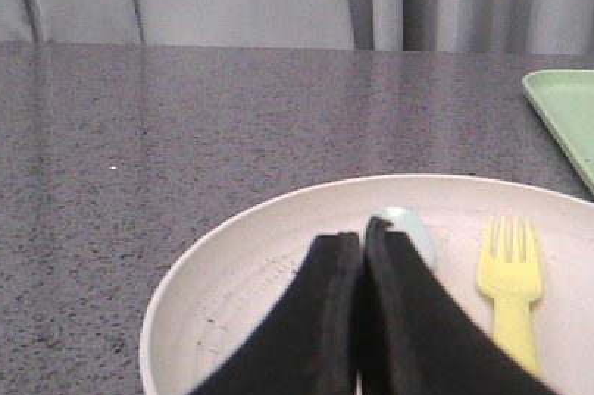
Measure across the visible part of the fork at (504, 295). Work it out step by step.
Real span ≈ 2.3 cm
Endpoints: (482, 295), (541, 295)
Span in the image = 541 − 482 = 59 px
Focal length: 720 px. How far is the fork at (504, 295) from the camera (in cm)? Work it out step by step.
Distance = focal length × real span ÷ span in the image = 720 × 2.3 ÷ 59 = 28.1 cm
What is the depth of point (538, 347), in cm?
26.2
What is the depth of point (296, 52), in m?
0.65
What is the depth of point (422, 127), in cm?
47.4
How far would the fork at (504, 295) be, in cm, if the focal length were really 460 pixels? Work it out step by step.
Distance = focal length × real span ÷ span in the image = 460 × 2.3 ÷ 59 = 17.9 cm
